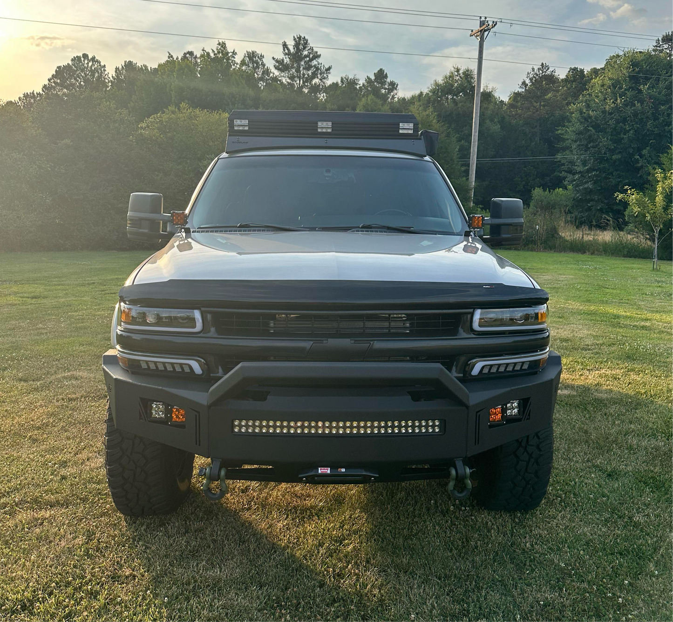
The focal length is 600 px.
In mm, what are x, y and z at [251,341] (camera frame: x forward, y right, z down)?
(2383, -339, 120)

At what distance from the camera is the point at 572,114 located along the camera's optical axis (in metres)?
51.5

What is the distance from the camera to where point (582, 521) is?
3115 millimetres

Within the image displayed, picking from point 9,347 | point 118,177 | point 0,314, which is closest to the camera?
point 9,347

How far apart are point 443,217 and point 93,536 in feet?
8.93

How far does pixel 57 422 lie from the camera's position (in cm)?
451

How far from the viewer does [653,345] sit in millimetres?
7621

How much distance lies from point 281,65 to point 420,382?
72.9m

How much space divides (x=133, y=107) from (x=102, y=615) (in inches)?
2398

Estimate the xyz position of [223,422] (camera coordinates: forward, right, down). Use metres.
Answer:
(2.33, -0.44, 0.44)

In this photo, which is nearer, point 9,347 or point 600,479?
point 600,479

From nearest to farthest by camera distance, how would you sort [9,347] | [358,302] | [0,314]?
[358,302], [9,347], [0,314]

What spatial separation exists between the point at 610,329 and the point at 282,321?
7.55m

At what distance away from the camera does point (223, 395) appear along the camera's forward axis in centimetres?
231

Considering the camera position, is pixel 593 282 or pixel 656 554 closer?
pixel 656 554

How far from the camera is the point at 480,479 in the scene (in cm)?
320

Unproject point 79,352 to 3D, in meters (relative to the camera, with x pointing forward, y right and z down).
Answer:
(6.91, -2.98, 0.48)

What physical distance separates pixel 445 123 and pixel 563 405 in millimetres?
55841

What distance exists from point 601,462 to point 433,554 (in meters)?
1.68

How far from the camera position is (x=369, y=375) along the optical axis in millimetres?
2289

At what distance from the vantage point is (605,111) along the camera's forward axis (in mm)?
44469

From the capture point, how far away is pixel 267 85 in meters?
69.5

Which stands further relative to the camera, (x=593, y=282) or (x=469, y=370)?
(x=593, y=282)
